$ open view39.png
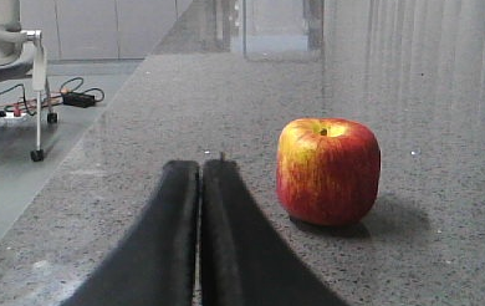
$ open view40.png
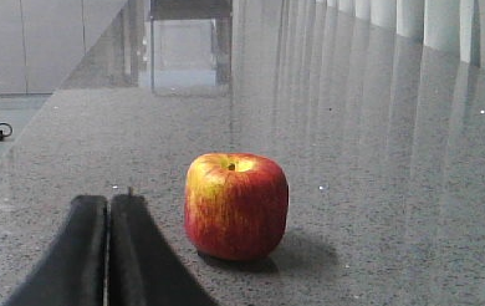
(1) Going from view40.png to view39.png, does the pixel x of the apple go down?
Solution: No.
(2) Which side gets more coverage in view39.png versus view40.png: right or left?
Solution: Left.
